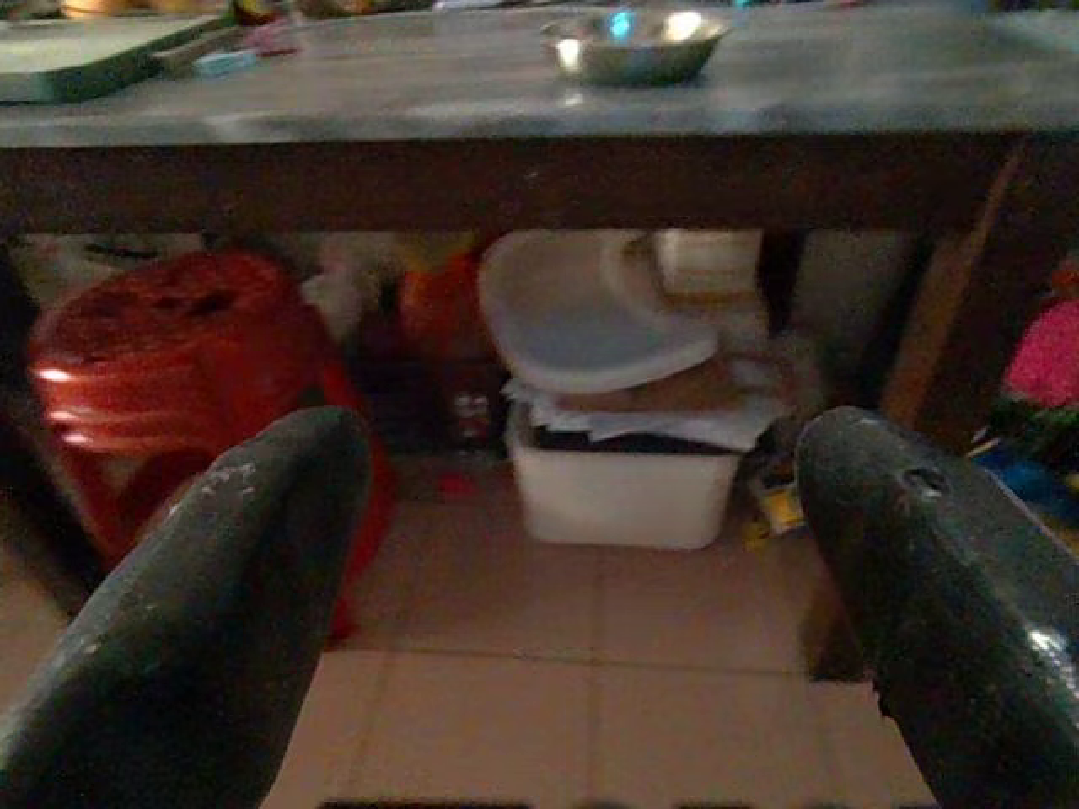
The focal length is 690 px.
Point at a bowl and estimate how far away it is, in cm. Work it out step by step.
Pixel: (628, 46)
Edge pixels: (544, 44), (713, 49)
Size in the image = sqrt((713 - 544)^2 + (49 - 44)^2) = 169 px
True size ≈ 10.8 cm
Distance from the camera = focal length * true size / size in the image = 690 * 10.8 / 169 = 44.1 cm
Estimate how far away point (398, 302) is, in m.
1.021
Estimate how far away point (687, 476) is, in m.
0.846
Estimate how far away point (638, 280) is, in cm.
97.8
